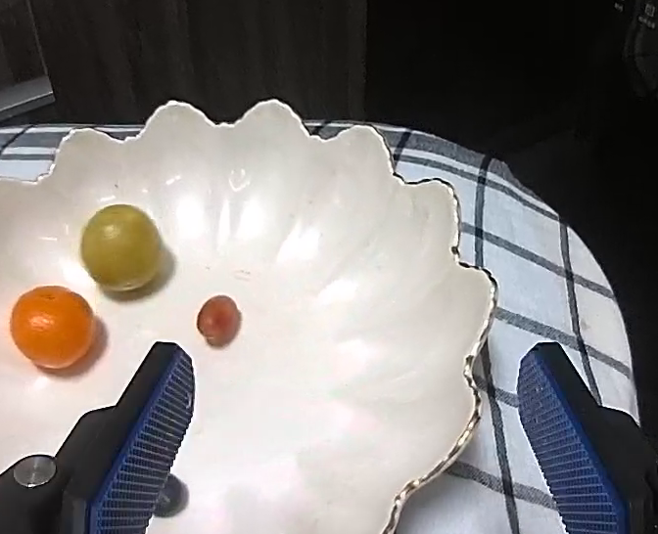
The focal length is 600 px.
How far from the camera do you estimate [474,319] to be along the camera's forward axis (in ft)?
0.81

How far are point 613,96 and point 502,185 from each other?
14.1 centimetres

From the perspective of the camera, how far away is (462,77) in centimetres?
60.5

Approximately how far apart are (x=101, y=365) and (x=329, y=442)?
12.8 cm

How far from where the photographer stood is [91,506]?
2.97 inches

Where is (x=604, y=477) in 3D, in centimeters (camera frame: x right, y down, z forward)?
(3.9, 3.2, 7.8)

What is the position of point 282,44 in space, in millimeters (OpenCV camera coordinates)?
(-62, -284, 736)

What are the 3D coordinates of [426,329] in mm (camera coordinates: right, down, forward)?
(45, 29, 279)

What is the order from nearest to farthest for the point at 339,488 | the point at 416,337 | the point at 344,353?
the point at 339,488 < the point at 416,337 < the point at 344,353

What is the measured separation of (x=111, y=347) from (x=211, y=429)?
7.6 cm

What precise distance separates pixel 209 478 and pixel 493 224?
224 millimetres

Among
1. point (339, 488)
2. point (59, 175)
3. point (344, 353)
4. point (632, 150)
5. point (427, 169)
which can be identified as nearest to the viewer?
point (339, 488)

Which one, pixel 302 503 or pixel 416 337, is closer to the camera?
pixel 302 503

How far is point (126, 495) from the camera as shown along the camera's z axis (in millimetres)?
85

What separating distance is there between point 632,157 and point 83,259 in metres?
0.41

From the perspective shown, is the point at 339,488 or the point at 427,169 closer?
the point at 339,488

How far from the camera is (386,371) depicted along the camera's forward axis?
28.8 cm

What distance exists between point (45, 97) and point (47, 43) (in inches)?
2.55

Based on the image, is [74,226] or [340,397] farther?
[74,226]

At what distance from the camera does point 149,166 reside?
35.2cm

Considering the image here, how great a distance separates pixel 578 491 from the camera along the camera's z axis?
0.281 ft

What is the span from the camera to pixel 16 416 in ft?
0.90

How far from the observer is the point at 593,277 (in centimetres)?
34.6
